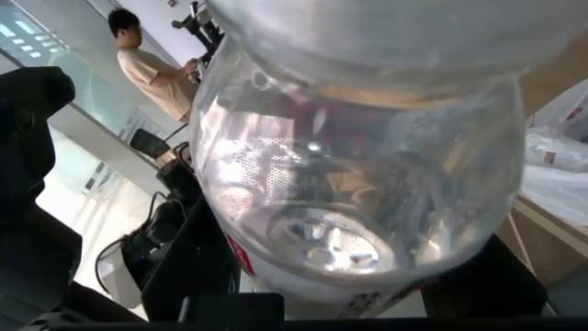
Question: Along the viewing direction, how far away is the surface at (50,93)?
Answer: Around 21.8 centimetres.

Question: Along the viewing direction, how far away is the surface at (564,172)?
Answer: Around 39.4 centimetres.

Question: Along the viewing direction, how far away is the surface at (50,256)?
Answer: Around 21.9 centimetres.

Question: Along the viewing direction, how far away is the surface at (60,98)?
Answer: Around 22.4 centimetres.

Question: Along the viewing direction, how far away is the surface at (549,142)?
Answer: Around 43.6 centimetres.

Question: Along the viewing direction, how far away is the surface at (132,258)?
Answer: Around 61.8 centimetres.

